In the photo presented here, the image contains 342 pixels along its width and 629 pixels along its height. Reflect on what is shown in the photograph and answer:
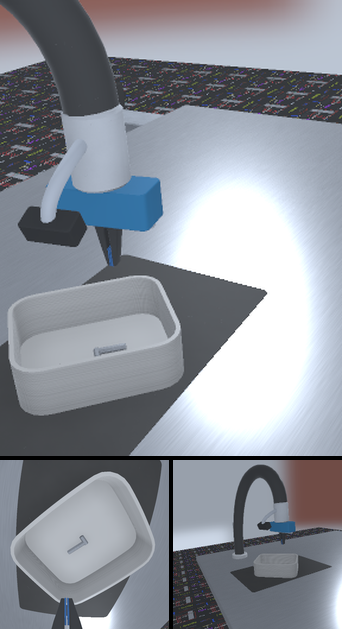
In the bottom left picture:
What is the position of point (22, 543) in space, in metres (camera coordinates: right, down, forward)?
(-0.100, -0.001, 0.189)

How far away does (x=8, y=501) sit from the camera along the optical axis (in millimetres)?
176

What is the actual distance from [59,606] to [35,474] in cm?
18.5

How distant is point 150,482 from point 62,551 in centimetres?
20.7

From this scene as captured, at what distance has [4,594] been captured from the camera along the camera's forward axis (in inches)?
9.92

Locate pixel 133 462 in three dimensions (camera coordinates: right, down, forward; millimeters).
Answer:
(90, -139, 177)

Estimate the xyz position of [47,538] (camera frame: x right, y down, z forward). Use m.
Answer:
(-0.063, -0.011, 0.207)

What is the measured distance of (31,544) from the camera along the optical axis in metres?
0.21

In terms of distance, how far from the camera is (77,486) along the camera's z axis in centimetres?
13.2

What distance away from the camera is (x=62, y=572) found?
0.24 metres

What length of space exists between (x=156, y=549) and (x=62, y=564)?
206 millimetres

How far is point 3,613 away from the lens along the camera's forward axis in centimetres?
28.2

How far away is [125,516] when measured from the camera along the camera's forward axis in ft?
0.69

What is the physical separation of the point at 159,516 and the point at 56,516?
20.0 centimetres

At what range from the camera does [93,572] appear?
246 millimetres

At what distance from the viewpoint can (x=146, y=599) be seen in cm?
31.9
